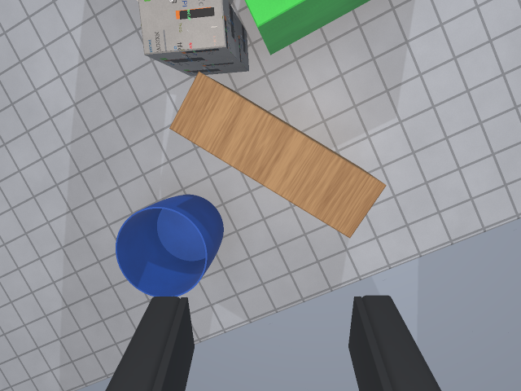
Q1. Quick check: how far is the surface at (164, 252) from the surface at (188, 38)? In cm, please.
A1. 22.1 cm

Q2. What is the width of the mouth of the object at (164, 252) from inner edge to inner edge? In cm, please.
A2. 7.7 cm

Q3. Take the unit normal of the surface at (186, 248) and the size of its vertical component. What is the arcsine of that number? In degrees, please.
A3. 90°

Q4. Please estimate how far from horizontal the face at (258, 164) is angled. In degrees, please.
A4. 0°

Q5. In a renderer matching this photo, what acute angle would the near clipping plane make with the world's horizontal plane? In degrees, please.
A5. 12°

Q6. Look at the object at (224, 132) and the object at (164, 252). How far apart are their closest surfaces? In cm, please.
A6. 6.1 cm

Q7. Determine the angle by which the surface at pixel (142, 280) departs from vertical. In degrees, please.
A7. 0°

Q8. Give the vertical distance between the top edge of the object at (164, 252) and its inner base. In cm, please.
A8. 7.7 cm

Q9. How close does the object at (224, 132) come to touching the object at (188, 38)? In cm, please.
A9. 1.6 cm

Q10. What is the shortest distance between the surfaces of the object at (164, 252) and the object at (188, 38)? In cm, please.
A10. 11.3 cm

